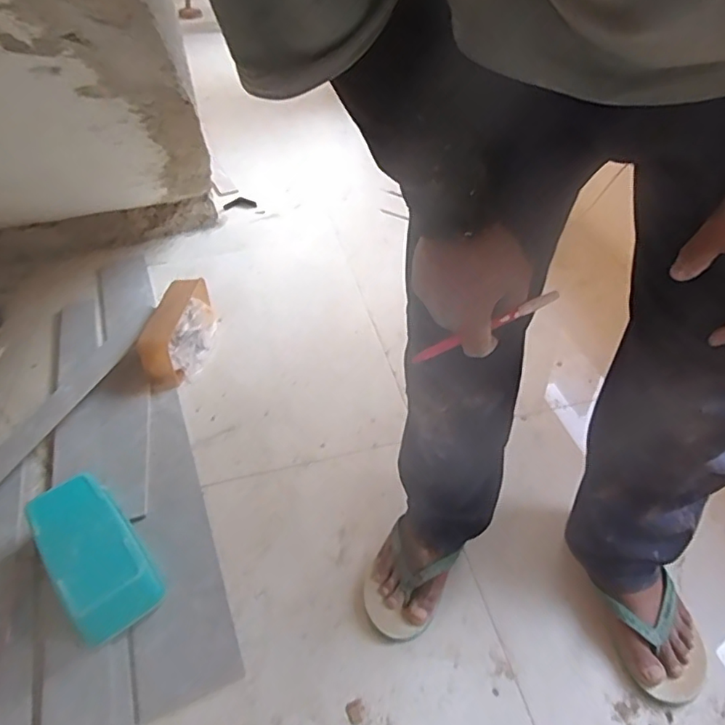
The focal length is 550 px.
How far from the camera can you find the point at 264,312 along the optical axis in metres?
1.352

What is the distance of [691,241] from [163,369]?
102.1cm

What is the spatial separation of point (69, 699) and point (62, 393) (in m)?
0.573

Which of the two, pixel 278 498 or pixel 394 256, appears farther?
pixel 394 256

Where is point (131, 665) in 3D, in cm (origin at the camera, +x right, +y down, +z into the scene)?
(-31.7, 41.5, 75.6)

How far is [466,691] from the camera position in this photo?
713 mm

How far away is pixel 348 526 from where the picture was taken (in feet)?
2.965

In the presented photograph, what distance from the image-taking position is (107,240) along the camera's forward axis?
1.650 metres

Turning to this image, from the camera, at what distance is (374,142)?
0.435 meters

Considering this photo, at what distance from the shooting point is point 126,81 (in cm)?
55.5

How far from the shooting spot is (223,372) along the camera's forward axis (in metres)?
1.206

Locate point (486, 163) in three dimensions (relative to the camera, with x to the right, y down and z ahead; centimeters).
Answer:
(10.0, -16.0, 44.5)

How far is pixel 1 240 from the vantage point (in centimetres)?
162.2

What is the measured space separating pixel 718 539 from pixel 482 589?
39.3 cm

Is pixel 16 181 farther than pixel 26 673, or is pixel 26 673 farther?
pixel 16 181

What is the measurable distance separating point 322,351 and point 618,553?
729 mm

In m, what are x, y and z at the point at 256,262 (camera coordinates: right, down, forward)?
(-0.299, -0.281, 1.554)

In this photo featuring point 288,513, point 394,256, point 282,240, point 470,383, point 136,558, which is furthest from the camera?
point 282,240

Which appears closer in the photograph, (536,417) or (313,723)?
(313,723)

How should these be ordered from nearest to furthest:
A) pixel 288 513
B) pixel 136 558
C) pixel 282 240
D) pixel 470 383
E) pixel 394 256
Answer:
pixel 470 383
pixel 136 558
pixel 288 513
pixel 394 256
pixel 282 240

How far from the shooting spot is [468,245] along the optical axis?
18.55 inches

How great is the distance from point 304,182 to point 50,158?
99.6 centimetres

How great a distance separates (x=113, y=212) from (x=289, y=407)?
3.089ft
